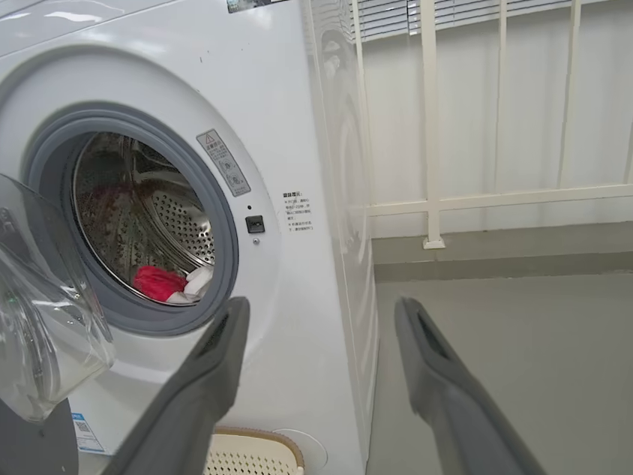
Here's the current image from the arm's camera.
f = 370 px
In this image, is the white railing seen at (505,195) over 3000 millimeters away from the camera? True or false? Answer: False.
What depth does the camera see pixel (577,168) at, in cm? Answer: 125.2 centimeters.
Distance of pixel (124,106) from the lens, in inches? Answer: 18.2 inches.
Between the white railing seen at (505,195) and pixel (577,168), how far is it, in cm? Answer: 23.8 centimeters.
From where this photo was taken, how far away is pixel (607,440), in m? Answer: 0.610 meters.
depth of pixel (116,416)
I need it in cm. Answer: 64.9 centimeters.
